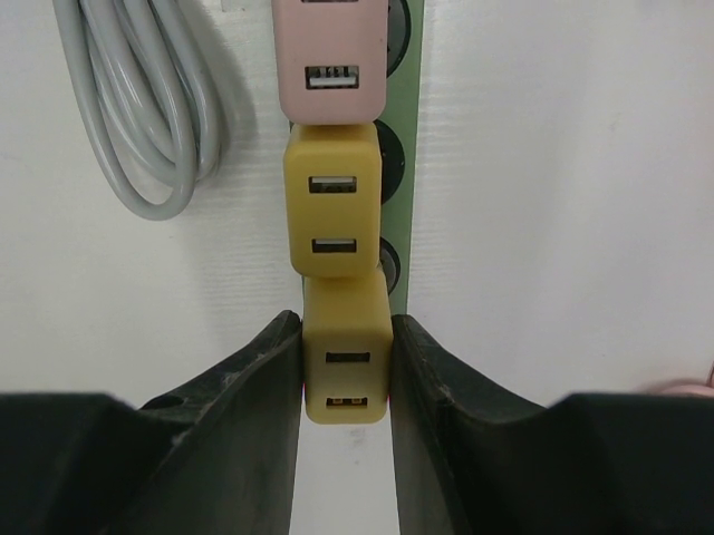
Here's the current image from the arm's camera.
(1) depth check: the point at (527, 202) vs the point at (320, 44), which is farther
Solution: the point at (527, 202)
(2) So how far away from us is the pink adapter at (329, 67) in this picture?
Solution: roughly 3.9 inches
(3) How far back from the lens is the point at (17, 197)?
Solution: roughly 7.4 inches
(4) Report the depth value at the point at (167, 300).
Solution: roughly 8.6 inches
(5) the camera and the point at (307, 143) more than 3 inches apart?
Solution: yes
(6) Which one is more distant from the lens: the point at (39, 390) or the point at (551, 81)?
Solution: the point at (39, 390)
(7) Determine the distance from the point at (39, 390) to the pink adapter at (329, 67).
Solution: roughly 9.9 inches
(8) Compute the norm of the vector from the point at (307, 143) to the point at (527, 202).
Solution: roughly 5.1 inches
